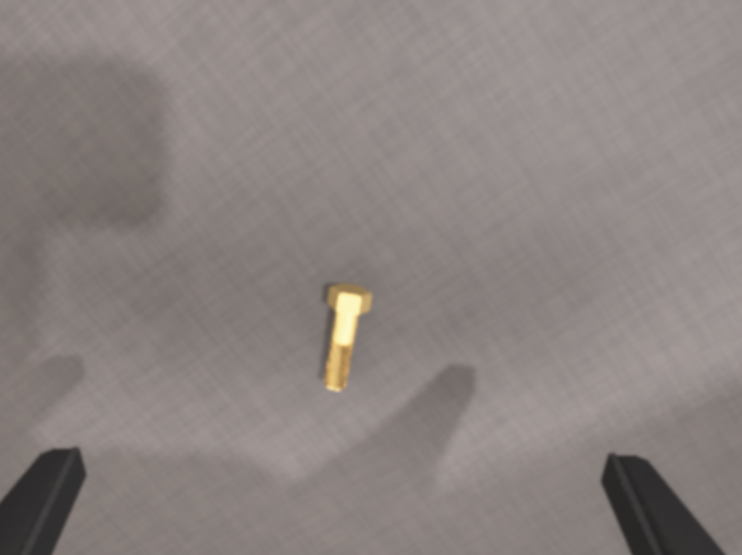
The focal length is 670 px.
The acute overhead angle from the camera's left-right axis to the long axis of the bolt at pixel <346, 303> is 80 degrees.
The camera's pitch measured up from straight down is 17 degrees.
